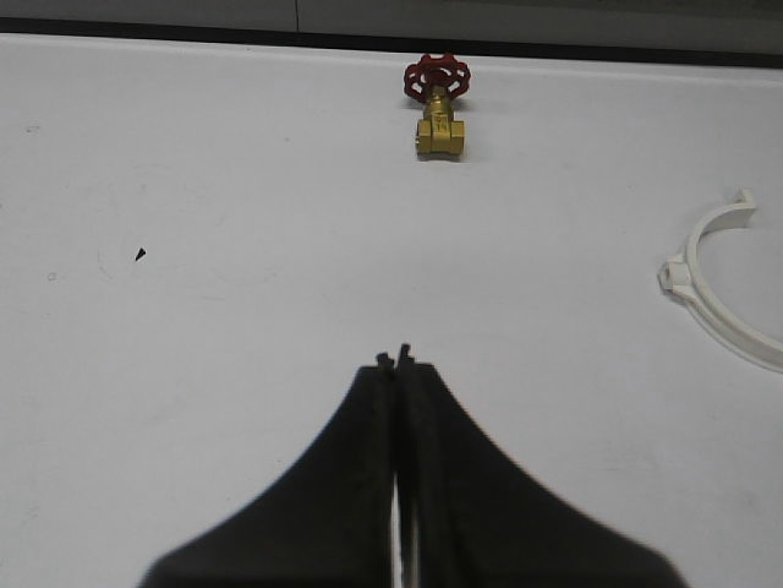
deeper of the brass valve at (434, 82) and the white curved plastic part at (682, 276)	brass valve
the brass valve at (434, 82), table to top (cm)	4.2
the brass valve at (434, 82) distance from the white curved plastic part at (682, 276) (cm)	22.3
